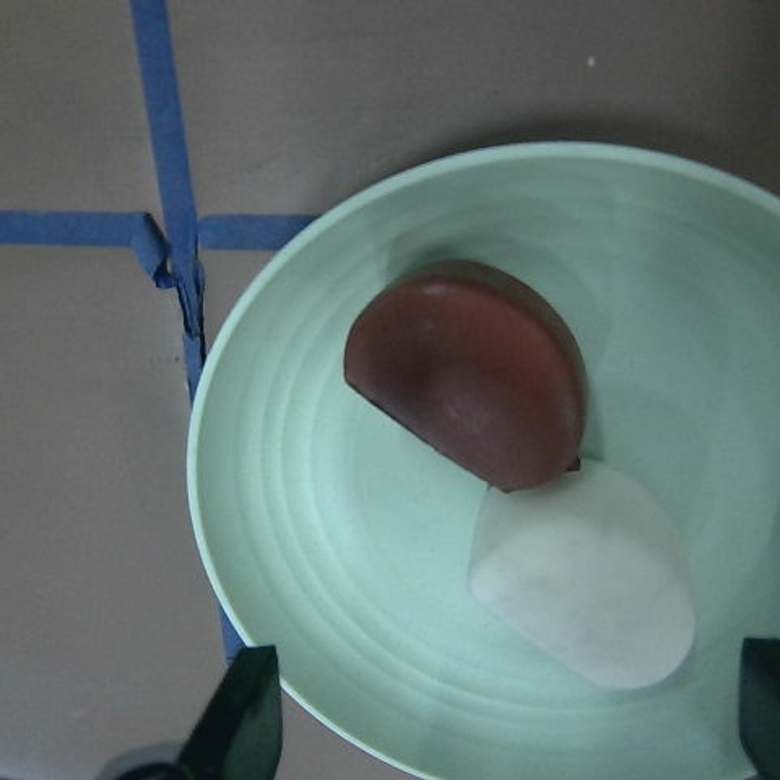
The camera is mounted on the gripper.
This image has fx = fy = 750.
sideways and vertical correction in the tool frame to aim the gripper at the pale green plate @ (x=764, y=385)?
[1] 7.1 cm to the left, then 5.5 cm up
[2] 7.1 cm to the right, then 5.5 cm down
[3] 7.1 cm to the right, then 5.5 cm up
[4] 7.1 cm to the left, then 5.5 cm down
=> [3]
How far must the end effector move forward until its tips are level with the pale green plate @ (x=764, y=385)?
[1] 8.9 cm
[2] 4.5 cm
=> [2]
